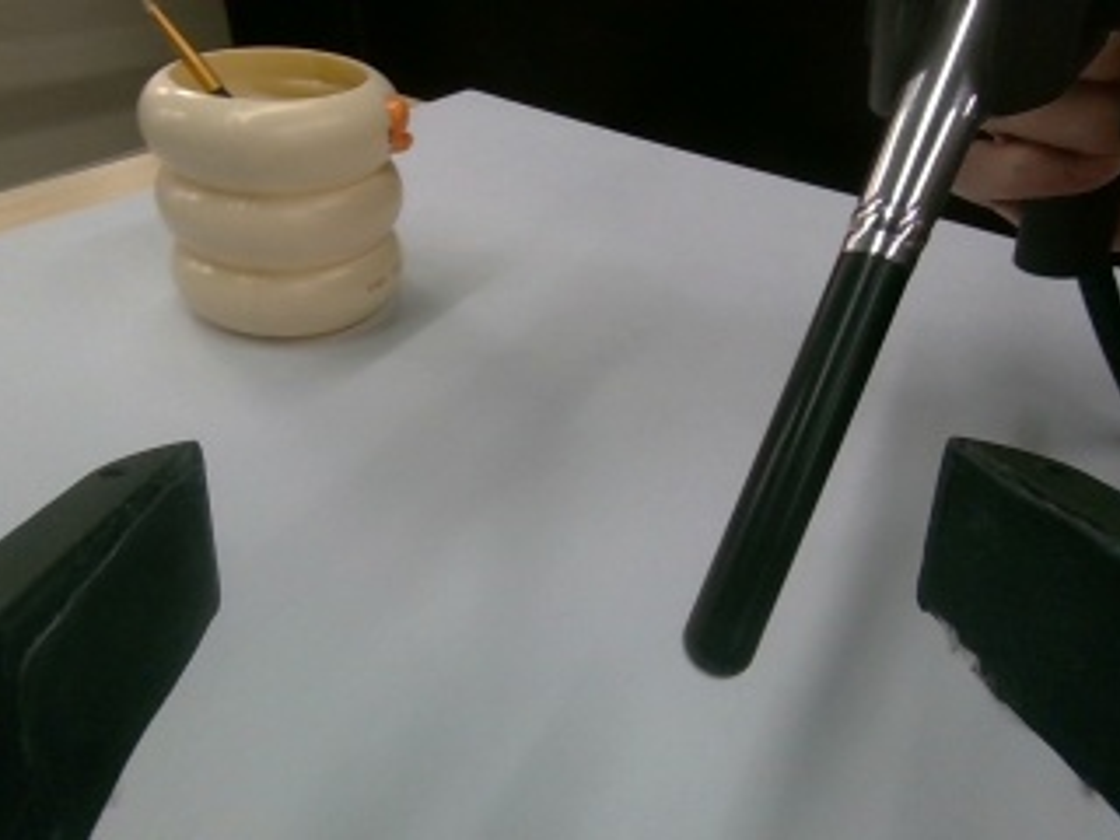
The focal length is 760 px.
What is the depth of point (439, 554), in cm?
24.2
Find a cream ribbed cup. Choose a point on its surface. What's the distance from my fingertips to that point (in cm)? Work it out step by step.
Where the fingertips would meet: at (555, 471), depth ≈ 11.4 cm
Cream ribbed cup: at (274, 183), depth ≈ 28.4 cm
Forward = object depth − fingertip depth = 28.4 − 11.4 = 17.0 cm
Right of the fingertips ≈ -9.0 cm
Down from the fingertips ≈ -9.7 cm
Total distance = √(forward² + right² + down²) = √(17.0² + (-9.0)² + (-9.7)²) = 21.5 cm
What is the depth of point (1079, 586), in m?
0.07
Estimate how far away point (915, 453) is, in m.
0.30
